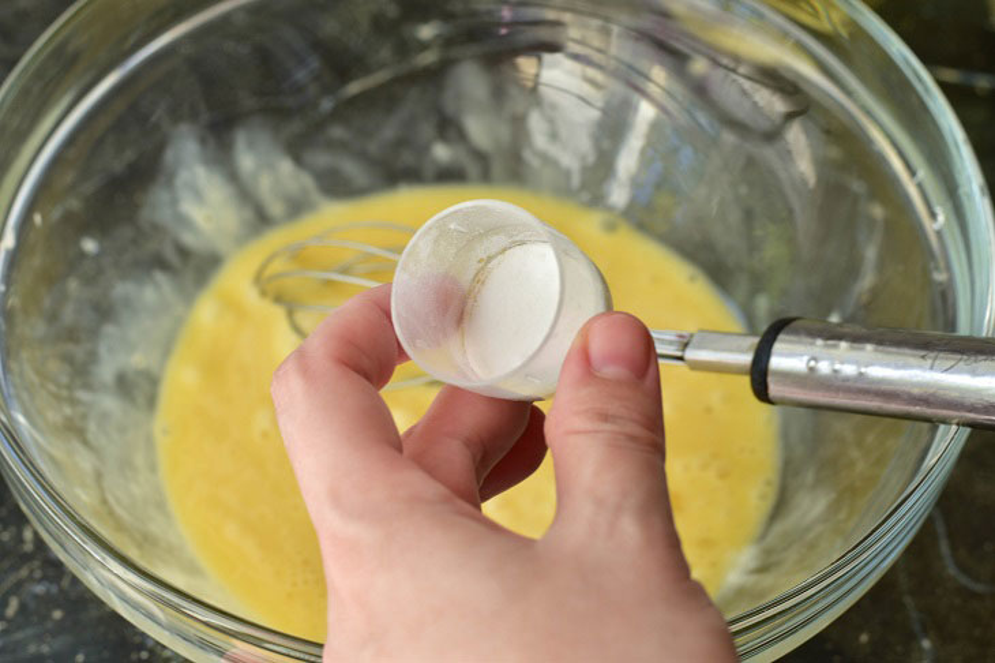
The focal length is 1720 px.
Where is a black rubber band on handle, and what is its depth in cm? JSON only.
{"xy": [765, 358], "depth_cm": 44.4}
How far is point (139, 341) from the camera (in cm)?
60.9
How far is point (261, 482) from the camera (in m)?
0.58
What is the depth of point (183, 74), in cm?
60.4
